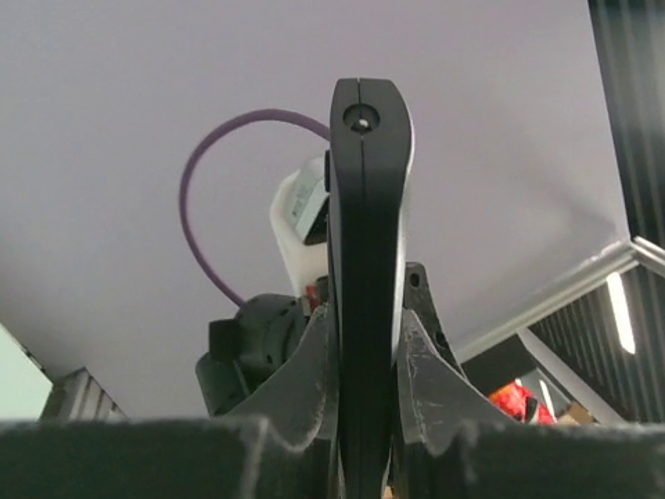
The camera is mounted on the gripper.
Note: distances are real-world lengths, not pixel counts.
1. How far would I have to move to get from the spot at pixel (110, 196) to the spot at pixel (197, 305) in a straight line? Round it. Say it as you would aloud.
twenty centimetres
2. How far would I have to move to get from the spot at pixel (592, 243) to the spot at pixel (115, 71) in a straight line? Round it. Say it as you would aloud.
eighty-two centimetres
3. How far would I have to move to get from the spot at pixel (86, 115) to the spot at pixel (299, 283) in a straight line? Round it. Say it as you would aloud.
fifty-three centimetres
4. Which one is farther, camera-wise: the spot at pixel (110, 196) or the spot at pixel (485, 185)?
the spot at pixel (485, 185)
